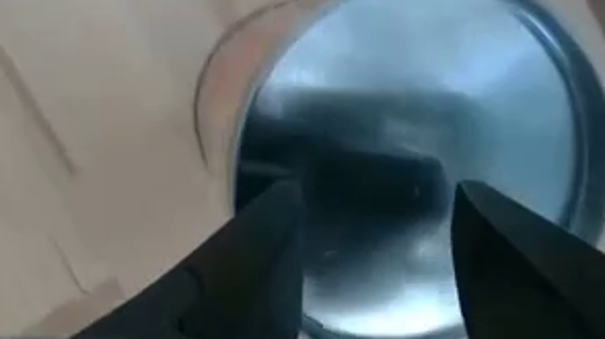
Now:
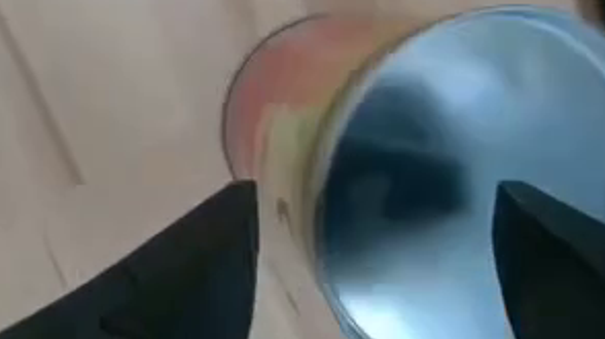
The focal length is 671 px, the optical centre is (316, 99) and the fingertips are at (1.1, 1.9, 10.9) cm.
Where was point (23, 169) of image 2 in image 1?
[18, 165]
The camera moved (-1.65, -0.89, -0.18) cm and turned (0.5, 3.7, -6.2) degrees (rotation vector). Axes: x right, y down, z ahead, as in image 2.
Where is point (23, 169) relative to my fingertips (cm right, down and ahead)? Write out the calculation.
Match in image 1: (18, 165)
Lens distortion: small
Corrected for the turn = (18, 165) rotated by (-0.5, -3.7, 6.2) degrees = (-42, 137)
Parallax in x = -42 - 23 = -65 px
Pixels from centre = -42 - 316 = -358 px
Depth = (focal length · move right - pixels from centre · move ahead) / parallax = (671 · (-1.65) - (-358) · (-0.18)) / (-65) = (-1107.15 - 64.44) / (-65) = -1171.59 / (-65) = 18.0 cm
Right of the camera = (x - centre x) · depth / focal length = (23 - 316) · 18.0 / 671 = -7.9 cm
Down from the camera = (y - centre y) · depth / focal length = (169 - 99) · 18.0 / 671 = 1.9 cm
From the fingertips = (right, down, depth) - fingertips = (-7.9, 1.9, 18.0) - (1.1, 1.9, 10.9) = (-9.0, 0.0, 7.1) cm
Is that point where the fingertips would close? no
